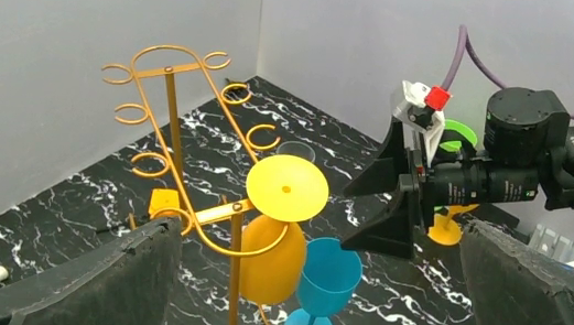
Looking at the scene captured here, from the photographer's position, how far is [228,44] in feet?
3.52

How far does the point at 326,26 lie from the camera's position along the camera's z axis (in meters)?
1.00

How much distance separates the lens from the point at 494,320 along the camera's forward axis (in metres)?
0.12

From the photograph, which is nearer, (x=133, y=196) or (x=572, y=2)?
(x=572, y=2)

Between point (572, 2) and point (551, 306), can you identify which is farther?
point (572, 2)

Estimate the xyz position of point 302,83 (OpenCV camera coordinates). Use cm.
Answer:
(3.9, -18.7, 113.0)

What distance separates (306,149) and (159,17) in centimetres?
38.1

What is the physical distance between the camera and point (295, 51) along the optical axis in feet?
3.60

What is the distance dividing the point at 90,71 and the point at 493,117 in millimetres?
654

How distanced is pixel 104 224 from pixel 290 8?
22.97 inches

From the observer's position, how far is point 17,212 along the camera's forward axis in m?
0.81

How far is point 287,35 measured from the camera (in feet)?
3.57

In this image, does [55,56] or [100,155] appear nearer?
[55,56]

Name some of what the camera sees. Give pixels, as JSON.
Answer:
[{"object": "wine glass rack", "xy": [235, 312]}]

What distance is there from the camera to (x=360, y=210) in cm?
90.3

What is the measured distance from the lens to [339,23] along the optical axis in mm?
980

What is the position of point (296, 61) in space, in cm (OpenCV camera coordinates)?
(2.6, -23.4, 110.9)

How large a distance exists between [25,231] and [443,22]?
2.561 ft
